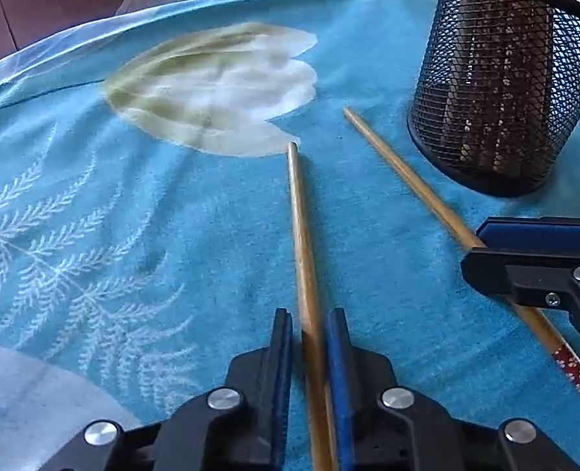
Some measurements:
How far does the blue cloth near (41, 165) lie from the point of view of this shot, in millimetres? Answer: 169 millimetres
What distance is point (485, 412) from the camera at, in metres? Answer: 0.112 metres
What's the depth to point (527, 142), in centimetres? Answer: 14.3 centimetres
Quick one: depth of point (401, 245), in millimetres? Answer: 149 millimetres
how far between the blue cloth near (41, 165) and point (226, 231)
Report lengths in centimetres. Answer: 10.6 centimetres
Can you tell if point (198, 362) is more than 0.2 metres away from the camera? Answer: no
